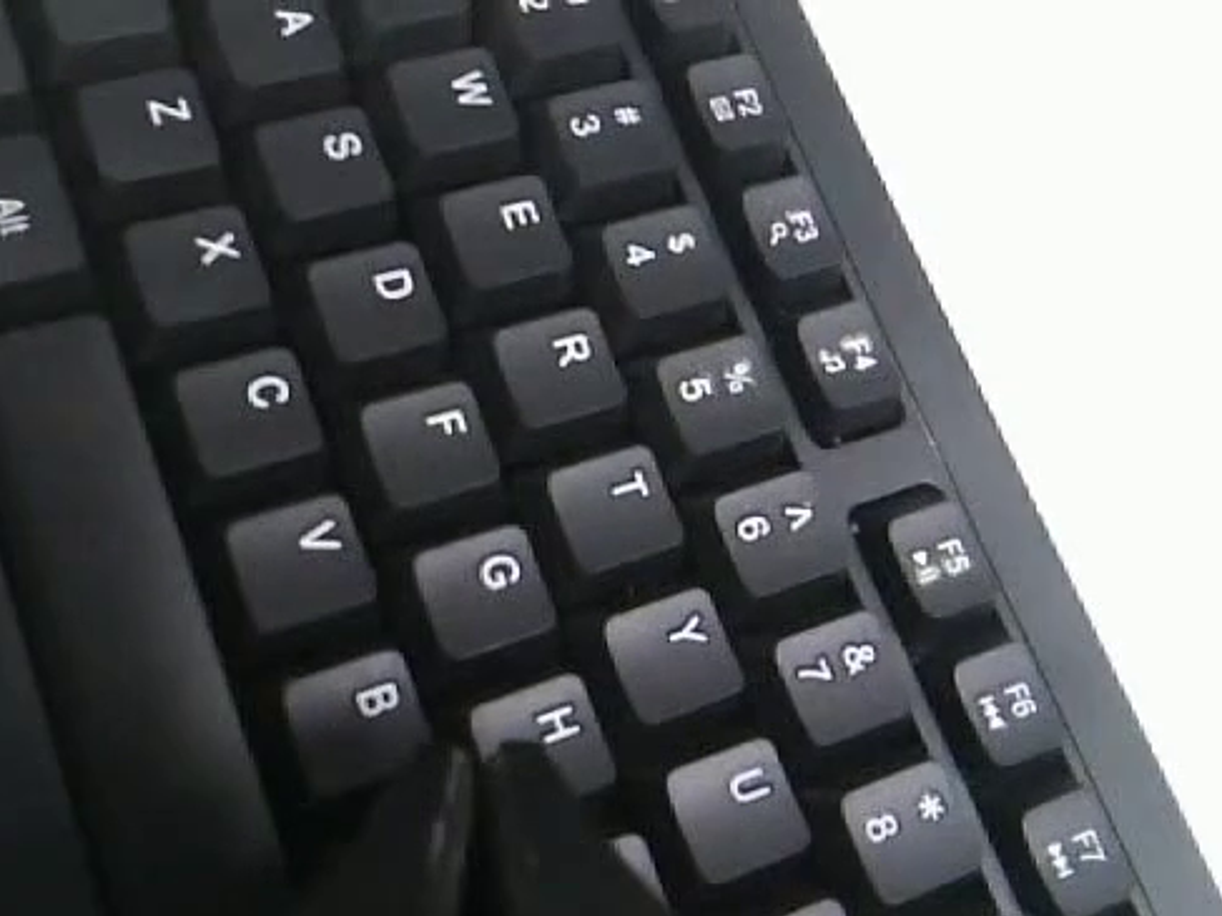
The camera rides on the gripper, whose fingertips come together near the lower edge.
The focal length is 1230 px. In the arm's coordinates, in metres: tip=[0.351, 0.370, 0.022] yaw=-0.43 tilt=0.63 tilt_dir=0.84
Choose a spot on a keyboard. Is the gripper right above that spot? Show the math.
Keyboard: pixel (294, 390)
Going straight down, the gripper lands at: (447, 894)
Offset right in the image ≈ -0.018 m
Offset up in the image ≈ 0.057 m
Image right, in the arm's axes = (cos(yaw), sin(yaw)) = (cos(-0.43), sin(-0.43)) = (0.909, -0.417)
Image up, in the arm's axes = (-sin(yaw), cos(yaw)) = (0.417, 0.909)
Move = offset right × image right + offset up × image up = -0.018 × (0.909, -0.417) + 0.057 × (0.417, 0.909) = (0.007, 0.059) m
Target = tip + move = (0.351, 0.370) + (0.007, 0.059) = (0.358, 0.429) m
Distance to move = √(0.007² + 0.059²) = 0.059 m
Lined up (within 0.02 m)? 0.059 ≥ 0.02, so no
